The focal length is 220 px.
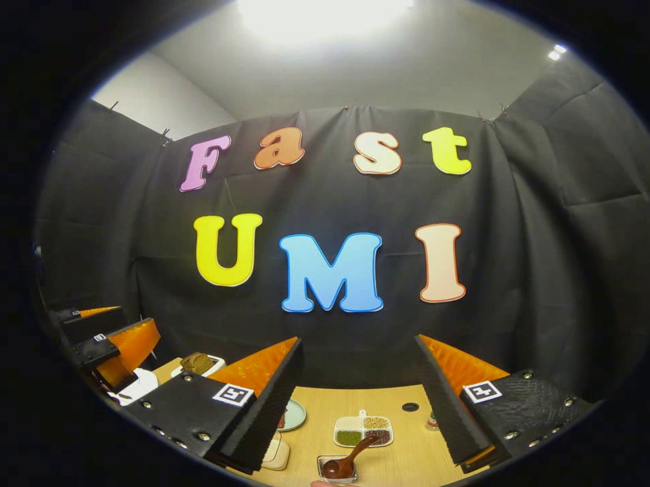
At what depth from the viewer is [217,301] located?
0.731 m

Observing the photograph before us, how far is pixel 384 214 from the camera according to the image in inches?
27.52

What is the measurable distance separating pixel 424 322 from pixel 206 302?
80.3cm

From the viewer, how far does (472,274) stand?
603 millimetres

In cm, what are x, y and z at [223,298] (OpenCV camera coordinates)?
(-38.7, 22.8, 73.0)

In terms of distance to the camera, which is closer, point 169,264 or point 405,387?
point 405,387

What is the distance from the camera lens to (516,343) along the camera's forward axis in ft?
1.491

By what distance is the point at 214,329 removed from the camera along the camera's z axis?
0.716 metres

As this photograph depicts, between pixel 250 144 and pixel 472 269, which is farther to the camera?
pixel 250 144

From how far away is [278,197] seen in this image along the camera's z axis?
2.520 feet

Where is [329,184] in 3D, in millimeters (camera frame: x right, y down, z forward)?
(12, -240, 753)

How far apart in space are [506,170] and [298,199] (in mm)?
860

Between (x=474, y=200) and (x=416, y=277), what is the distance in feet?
1.320

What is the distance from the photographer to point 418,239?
66.3 cm

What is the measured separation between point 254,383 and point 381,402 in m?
0.682

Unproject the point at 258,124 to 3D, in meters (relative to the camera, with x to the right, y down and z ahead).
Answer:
(-0.348, -0.651, 0.878)

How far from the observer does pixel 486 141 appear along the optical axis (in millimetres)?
686

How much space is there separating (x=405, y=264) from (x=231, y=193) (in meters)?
0.724

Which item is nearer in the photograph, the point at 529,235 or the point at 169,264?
the point at 529,235

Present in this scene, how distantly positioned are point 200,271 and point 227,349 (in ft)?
1.178

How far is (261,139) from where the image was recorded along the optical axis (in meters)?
0.849
